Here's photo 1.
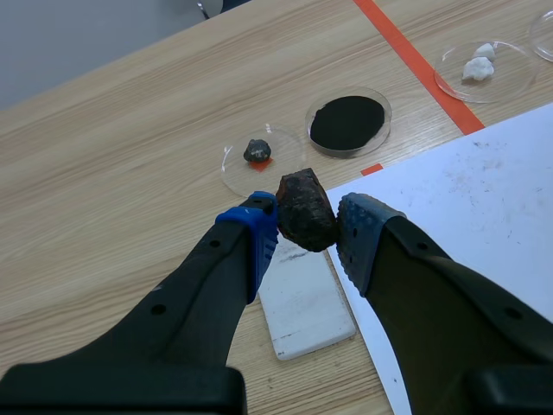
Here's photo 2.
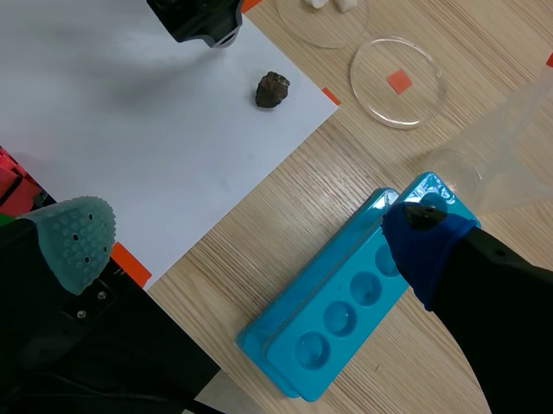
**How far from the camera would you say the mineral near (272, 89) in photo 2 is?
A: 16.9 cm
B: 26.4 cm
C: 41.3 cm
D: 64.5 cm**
B

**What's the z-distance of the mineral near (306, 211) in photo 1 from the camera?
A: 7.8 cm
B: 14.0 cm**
B

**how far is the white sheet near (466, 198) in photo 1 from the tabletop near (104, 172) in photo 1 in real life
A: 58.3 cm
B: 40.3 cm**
B

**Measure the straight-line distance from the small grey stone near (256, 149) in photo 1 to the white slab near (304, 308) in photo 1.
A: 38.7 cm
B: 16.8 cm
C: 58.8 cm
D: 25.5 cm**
B

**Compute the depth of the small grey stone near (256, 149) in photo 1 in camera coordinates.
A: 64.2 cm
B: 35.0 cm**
B

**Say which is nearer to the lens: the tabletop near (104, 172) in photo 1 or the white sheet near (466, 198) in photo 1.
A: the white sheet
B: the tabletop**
A

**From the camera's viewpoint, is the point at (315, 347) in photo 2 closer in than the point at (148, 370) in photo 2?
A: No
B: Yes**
B

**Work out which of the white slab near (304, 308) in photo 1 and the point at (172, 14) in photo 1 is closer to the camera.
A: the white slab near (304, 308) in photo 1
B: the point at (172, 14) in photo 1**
A

